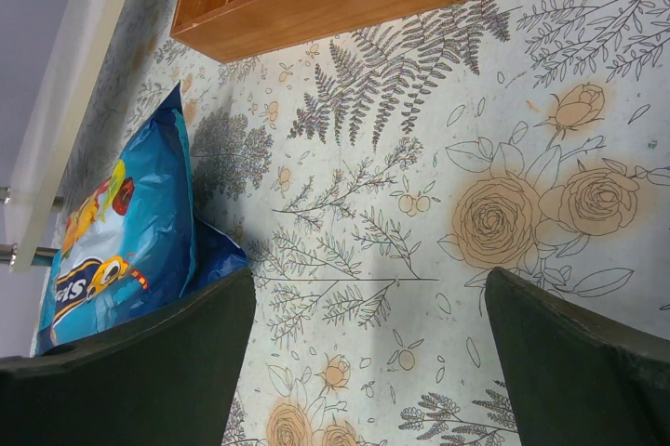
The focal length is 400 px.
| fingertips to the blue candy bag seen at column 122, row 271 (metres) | 0.197 |
